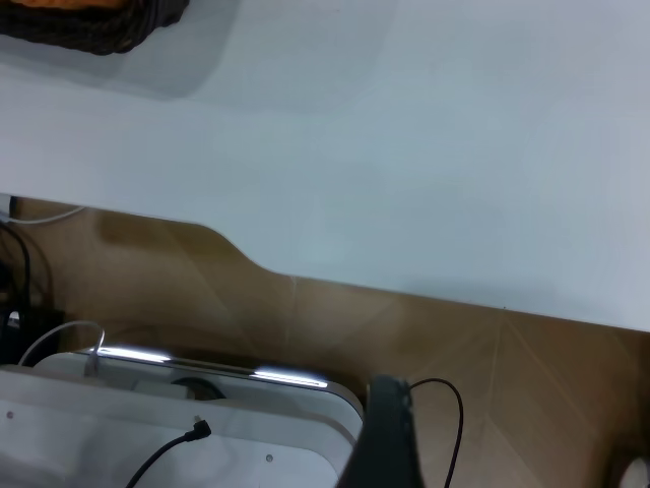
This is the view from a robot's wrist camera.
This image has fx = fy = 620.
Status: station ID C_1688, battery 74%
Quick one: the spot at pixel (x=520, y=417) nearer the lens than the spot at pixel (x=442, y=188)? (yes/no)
No.
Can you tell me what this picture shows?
It looks down on a white tabletop with a dark woven basket at one corner, above a tan tiled floor where cables and a pale rounded piece of equipment with bright light strips can be seen.
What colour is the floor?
The floor is tan-brown.
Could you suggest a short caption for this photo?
White tabletop above a tiled floor
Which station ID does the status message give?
C_1688
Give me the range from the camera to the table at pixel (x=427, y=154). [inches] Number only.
16.0
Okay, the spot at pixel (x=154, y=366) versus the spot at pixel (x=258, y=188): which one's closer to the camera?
spot at pixel (x=258, y=188)
